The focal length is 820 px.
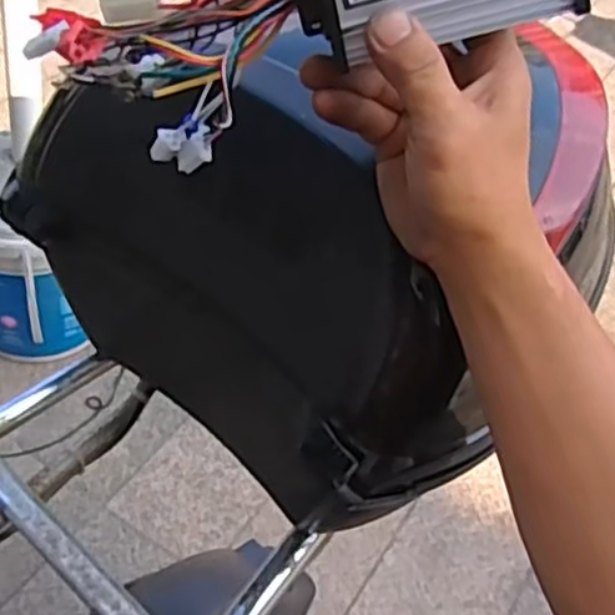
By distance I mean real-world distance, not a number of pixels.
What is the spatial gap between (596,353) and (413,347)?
109mm

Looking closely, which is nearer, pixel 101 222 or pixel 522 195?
pixel 522 195

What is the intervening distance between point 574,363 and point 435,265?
0.073 meters

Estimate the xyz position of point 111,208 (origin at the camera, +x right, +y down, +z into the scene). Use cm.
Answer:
(-11.7, -5.9, 48.3)

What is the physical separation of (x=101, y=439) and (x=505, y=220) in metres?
0.438

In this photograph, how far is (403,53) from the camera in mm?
323

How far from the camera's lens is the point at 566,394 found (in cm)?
33.8

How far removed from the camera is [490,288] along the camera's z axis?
350 millimetres

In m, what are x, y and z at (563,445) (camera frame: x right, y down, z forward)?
(0.102, 0.055, 0.335)

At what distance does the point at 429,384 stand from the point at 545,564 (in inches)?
4.67

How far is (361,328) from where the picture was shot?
41.3 centimetres

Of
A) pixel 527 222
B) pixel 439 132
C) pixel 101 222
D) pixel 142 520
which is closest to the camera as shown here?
pixel 439 132

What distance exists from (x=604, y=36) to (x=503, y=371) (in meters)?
2.615

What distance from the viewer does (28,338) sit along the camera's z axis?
1409mm

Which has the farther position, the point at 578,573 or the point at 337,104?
the point at 337,104

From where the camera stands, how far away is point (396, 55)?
324 millimetres

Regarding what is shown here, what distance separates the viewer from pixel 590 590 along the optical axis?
32.6 cm

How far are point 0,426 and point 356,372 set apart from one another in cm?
30.4

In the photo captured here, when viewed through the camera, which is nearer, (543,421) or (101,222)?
(543,421)

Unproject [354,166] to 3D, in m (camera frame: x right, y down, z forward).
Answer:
(0.023, -0.069, 0.396)

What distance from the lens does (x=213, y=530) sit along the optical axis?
128.2cm

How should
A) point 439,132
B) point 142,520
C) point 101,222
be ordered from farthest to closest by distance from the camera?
1. point 142,520
2. point 101,222
3. point 439,132

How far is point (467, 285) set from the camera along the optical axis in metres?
0.357
